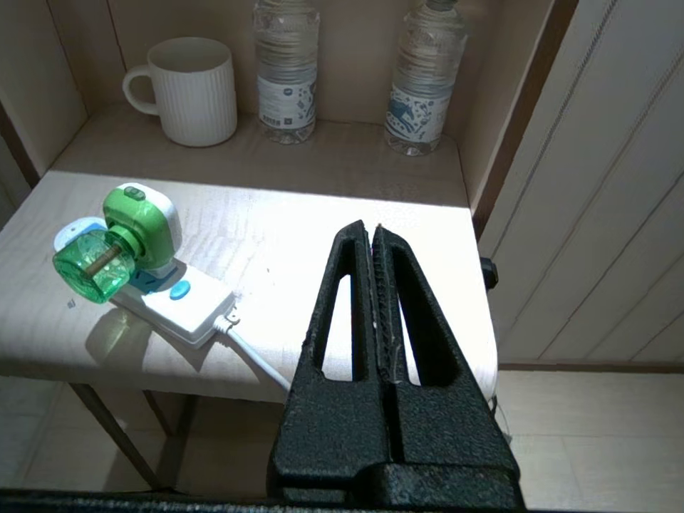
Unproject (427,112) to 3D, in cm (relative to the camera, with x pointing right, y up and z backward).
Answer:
(8.7, 14.8, -47.3)

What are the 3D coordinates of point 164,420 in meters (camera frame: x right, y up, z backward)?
(-0.369, -0.340, -0.941)

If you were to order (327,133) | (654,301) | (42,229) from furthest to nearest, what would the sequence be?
(654,301) → (327,133) → (42,229)

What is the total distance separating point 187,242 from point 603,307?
2.464 ft

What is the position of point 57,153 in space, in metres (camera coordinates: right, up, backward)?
(-0.321, 0.116, -0.504)

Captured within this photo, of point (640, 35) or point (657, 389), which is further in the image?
point (657, 389)

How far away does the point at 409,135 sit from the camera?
49.5 cm

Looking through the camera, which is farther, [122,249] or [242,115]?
[242,115]

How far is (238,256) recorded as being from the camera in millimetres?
406

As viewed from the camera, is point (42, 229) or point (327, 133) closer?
point (42, 229)

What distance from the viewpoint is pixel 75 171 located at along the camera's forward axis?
1.616 ft

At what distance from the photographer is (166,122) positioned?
486 millimetres

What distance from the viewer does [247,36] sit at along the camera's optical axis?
1.644ft

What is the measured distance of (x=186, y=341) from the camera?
13.40 inches

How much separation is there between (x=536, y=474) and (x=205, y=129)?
0.930m

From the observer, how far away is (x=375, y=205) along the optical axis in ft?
1.486

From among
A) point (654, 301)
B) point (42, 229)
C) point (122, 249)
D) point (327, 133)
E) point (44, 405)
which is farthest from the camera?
point (44, 405)

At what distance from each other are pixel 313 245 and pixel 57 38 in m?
0.376

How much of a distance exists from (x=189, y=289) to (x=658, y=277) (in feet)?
2.538

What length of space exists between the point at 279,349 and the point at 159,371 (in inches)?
3.75

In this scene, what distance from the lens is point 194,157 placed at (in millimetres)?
503

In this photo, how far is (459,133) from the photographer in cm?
52.4

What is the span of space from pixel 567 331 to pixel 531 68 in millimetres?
701
